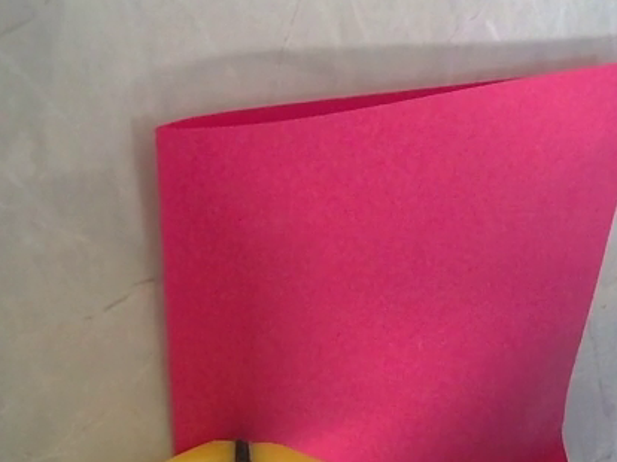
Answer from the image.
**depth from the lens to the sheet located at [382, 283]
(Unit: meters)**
roughly 0.096 meters

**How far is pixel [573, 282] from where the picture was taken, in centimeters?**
roughly 12.8 centimeters

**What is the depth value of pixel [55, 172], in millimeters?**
roughly 65 millimeters

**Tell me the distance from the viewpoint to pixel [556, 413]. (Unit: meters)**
roughly 0.142 meters

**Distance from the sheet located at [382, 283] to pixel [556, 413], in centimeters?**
roughly 7.3 centimeters

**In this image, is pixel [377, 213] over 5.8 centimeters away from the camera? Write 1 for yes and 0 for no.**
1

